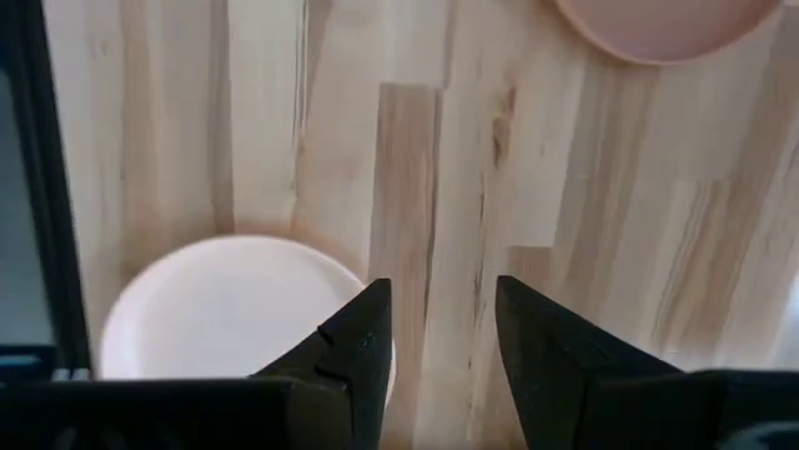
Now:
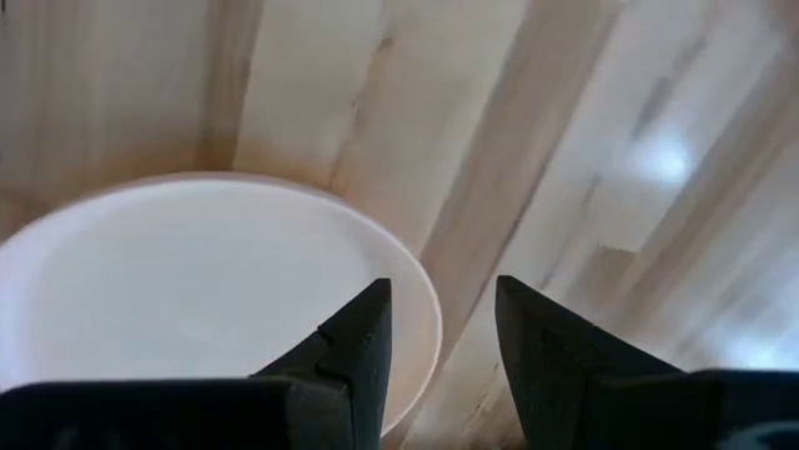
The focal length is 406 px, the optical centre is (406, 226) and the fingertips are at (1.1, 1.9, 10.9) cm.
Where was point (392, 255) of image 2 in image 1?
[348, 282]
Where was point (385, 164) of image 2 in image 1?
[323, 218]
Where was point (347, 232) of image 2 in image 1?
[312, 267]
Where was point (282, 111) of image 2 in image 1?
[254, 197]
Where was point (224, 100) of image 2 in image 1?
[222, 196]
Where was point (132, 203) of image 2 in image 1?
[185, 258]
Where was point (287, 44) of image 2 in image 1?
[248, 163]
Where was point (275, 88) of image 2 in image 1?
[247, 185]
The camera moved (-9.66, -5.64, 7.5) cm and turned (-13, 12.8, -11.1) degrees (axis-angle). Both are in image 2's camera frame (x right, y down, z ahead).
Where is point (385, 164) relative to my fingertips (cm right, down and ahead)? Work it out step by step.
Match in image 1: (323, 218)
Lens distortion: small
Without the rotation = (323, 218) rotated by (13, -12.8, 11.1) degrees = (230, 92)
Parallax in x = 230 − 385 = -155 px
Pixels from centre = 230 − 406 = -176 px
Depth = (focal length × move right − pixels from centre × move ahead) ÷ parallax = (406 × (-9.66) − (-176) × 7.5) ÷ (-155) = (-3921.96 − (-1320)) ÷ (-155) = -2601.96 ÷ (-155) = 16.8 cm
Right of the camera = (x − centre x) × depth ÷ focal length = (385 − 406) × 16.8 ÷ 406 = -0.9 cm
Down from the camera = (y − centre y) × depth ÷ focal length = (164 − 226) × 16.8 ÷ 406 = -2.6 cm
Offset = (right, down, depth) − fingertips = (-0.9, -2.6, 16.8) − (1.1, 1.9, 10.9) = (-2.0, -4.5, 5.9) cm
Would the fingertips close on that exact spot? no
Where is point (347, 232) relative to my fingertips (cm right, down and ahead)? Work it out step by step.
Match in image 1: (312, 267)
Lens distortion: small
Without the rotation = (312, 267) rotated by (13, -12.8, 11.1) degrees = (211, 144)
Parallax in x = 211 − 347 = -136 px
Pixels from centre = 211 − 406 = -195 px
Depth = (focal length × move right − pixels from centre × move ahead) ÷ parallax = (406 × (-9.66) − (-195) × 7.5) ÷ (-136) = (-3921.96 − (-1462.5)) ÷ (-136) = -2459.46 ÷ (-136) = 18.1 cm
Right of the camera = (x − centre x) × depth ÷ focal length = (347 − 406) × 18.1 ÷ 406 = -2.6 cm
Down from the camera = (y − centre y) × depth ÷ focal length = (232 − 226) × 18.1 ÷ 406 = 0.3 cm
Offset = (right, down, depth) − fingertips = (-2.6, 0.3, 18.1) − (1.1, 1.9, 10.9) = (-3.7, -1.6, 7.2) cm
Would the fingertips close on that exact spot? no
